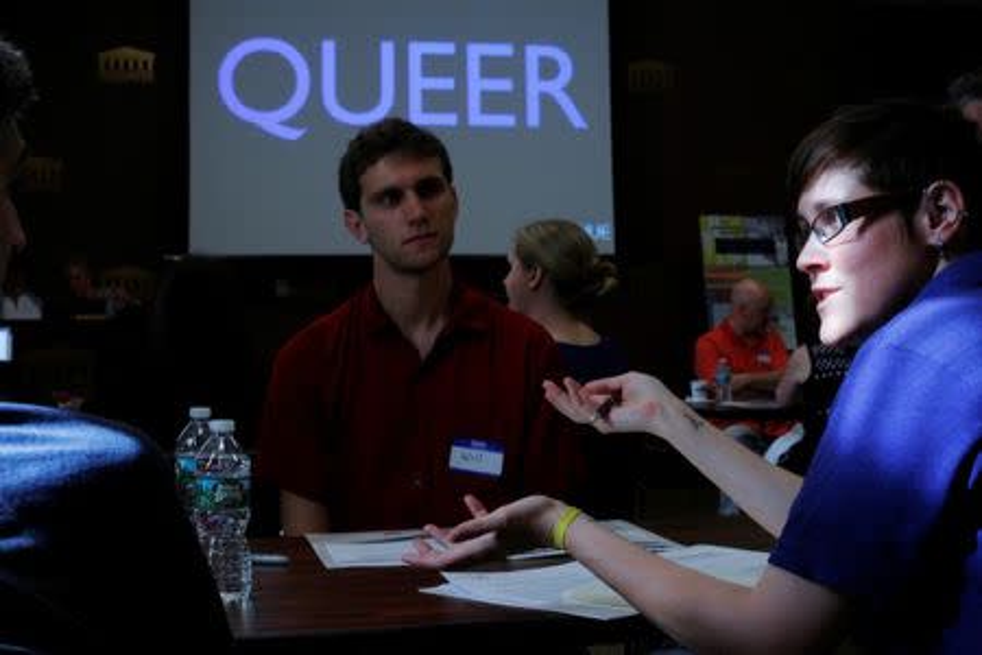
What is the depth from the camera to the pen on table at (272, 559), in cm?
241.3
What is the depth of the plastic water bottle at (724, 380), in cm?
583.6
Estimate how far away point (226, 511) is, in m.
2.427
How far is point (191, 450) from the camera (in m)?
2.600
